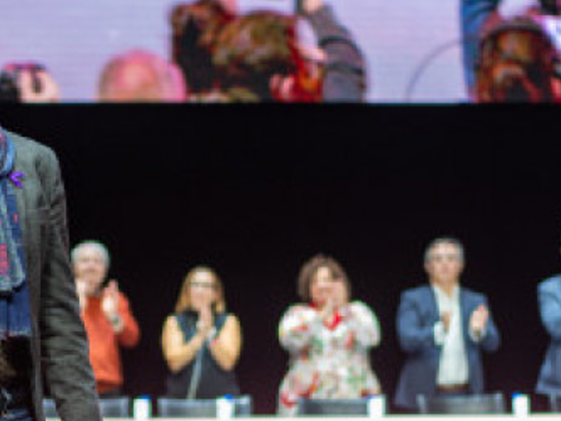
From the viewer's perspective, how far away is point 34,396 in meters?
1.82

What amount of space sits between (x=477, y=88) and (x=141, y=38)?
1.45m

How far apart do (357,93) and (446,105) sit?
78 cm

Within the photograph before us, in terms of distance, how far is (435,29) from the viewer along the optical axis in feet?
21.0

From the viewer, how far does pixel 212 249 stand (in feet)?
23.0

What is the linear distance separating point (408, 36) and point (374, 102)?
0.31m

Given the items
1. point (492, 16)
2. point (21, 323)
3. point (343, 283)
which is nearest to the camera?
point (21, 323)

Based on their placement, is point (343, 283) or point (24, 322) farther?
point (343, 283)

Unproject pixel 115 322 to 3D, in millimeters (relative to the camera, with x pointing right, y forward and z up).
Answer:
(-606, 5418, -410)

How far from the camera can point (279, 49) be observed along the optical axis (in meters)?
6.32

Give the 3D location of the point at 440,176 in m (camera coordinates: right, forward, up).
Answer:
(0.75, 7.03, 0.16)

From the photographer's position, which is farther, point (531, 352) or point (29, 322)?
point (531, 352)

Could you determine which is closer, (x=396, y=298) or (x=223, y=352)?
(x=223, y=352)

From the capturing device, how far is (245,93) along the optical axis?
631 centimetres

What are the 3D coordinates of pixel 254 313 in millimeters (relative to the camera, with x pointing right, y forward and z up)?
(-126, 7103, -495)

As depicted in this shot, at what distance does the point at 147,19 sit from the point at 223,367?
5.39ft

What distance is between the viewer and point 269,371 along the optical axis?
7160 millimetres

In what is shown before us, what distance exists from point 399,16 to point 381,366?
181 centimetres

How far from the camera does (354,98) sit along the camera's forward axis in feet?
20.9

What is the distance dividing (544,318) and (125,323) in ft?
5.10

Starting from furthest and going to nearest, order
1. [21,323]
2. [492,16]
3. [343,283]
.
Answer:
[492,16] → [343,283] → [21,323]

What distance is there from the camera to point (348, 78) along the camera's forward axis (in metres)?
6.38

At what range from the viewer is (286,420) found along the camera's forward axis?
4.31 metres
